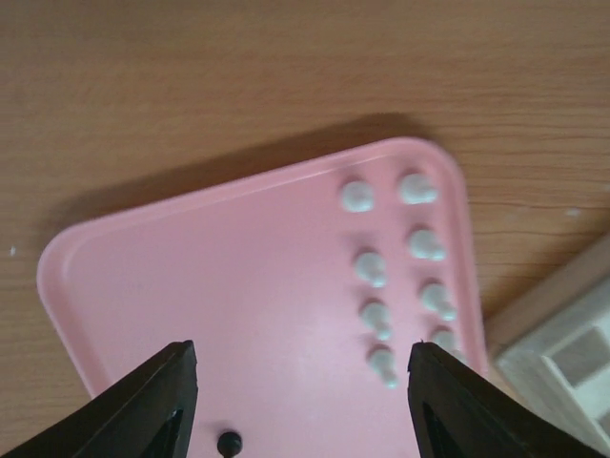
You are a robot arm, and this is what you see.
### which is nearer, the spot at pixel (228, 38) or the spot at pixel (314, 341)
the spot at pixel (228, 38)

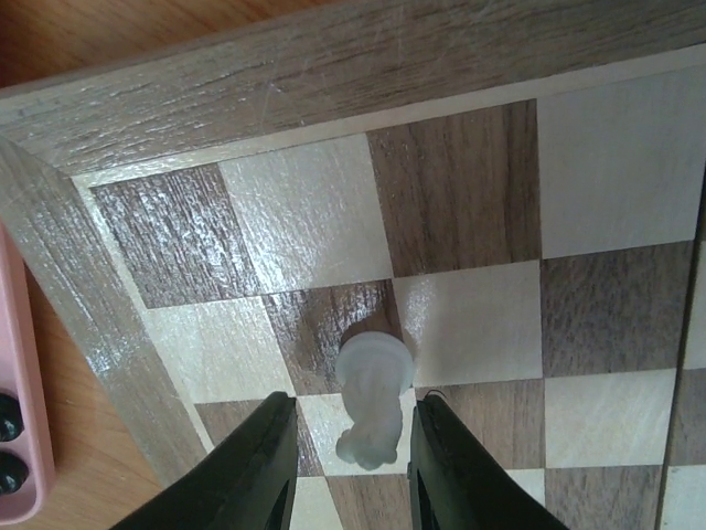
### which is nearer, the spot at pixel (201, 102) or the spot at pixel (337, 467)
the spot at pixel (201, 102)

